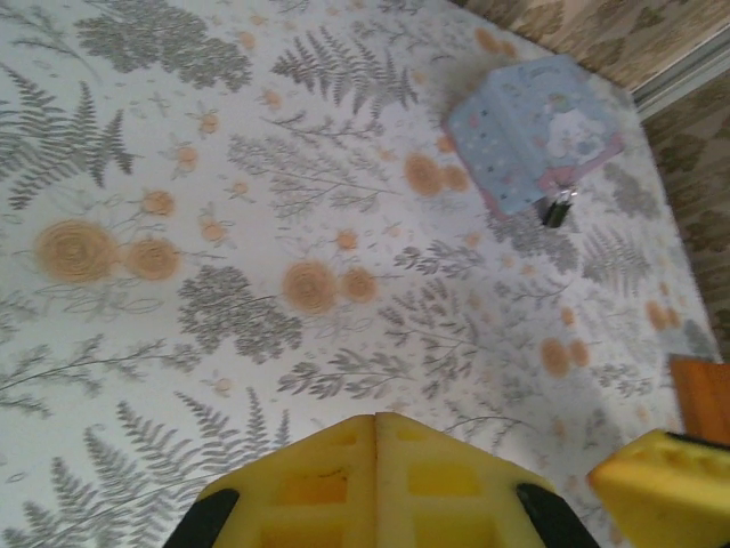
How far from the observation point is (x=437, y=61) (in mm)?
500

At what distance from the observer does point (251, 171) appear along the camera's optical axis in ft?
1.10

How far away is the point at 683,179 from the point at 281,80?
67.5cm

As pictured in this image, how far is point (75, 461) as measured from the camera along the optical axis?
22.7cm

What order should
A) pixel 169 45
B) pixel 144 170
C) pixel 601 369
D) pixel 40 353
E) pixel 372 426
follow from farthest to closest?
1. pixel 601 369
2. pixel 169 45
3. pixel 144 170
4. pixel 40 353
5. pixel 372 426

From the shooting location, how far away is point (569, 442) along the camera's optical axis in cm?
40.9

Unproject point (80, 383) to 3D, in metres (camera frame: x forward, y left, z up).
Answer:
(0.239, 0.157, -0.059)

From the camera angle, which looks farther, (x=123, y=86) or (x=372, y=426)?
(x=123, y=86)

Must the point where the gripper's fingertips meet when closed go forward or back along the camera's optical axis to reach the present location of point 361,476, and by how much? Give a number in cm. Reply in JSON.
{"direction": "back", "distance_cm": 2.7}

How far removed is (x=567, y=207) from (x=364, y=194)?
24.8cm

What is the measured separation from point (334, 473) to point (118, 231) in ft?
0.85

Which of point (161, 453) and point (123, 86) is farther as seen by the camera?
point (123, 86)

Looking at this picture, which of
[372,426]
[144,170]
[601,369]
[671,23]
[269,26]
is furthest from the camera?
[671,23]

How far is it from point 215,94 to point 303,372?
8.75 inches

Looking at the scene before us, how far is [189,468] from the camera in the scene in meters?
0.25

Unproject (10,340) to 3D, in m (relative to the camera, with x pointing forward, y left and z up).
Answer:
(0.230, 0.188, -0.035)

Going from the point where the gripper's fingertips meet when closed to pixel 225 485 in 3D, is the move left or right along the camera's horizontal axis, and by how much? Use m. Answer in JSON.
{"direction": "left", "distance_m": 0.023}

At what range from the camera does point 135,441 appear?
24.3 cm

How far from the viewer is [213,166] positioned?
321 mm

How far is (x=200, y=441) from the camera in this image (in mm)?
259

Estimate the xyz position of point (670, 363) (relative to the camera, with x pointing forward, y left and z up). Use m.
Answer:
(0.535, -0.366, -0.108)

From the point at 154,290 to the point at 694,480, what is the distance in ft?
0.92

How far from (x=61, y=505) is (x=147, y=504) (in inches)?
1.55

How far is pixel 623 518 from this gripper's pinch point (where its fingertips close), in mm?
125

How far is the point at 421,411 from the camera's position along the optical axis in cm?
34.1

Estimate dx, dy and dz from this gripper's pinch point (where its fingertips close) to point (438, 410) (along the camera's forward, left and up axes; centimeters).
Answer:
(25.5, -5.3, -7.2)

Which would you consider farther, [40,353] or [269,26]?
[269,26]
